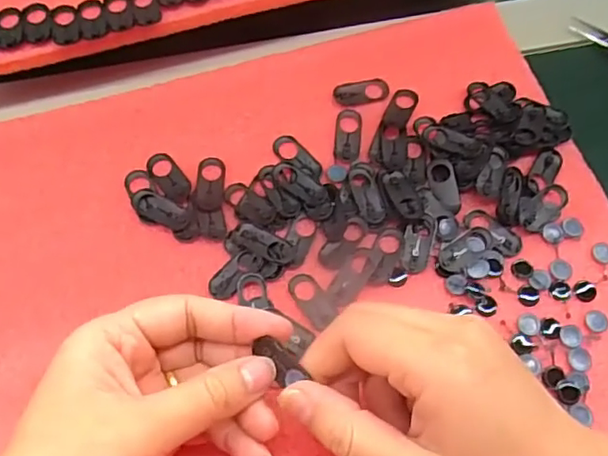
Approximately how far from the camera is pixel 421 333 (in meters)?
0.213

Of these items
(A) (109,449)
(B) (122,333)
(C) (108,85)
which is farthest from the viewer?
(C) (108,85)

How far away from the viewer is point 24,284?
288 millimetres

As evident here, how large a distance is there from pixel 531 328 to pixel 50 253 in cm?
23.8

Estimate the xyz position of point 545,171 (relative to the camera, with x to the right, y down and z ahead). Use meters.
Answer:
(0.130, -0.031, 0.321)

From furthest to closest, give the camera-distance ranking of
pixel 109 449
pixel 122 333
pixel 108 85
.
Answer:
1. pixel 108 85
2. pixel 122 333
3. pixel 109 449

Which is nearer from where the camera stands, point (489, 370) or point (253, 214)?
point (489, 370)

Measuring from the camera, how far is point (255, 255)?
0.963ft

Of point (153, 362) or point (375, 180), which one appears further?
point (375, 180)

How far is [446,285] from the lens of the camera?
29.5 centimetres

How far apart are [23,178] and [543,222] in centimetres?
27.3

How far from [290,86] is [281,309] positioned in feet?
0.424

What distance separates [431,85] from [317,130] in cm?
7.3

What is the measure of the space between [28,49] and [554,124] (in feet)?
0.937

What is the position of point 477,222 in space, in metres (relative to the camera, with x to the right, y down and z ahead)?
(0.090, -0.003, 0.308)

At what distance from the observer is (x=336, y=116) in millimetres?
330

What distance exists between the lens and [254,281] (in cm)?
28.8

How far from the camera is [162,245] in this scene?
0.299 meters

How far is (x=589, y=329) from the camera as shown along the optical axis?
11.34 inches

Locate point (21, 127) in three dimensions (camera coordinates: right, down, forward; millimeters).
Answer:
(-153, -54, 322)

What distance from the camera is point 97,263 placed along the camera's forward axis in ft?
0.963
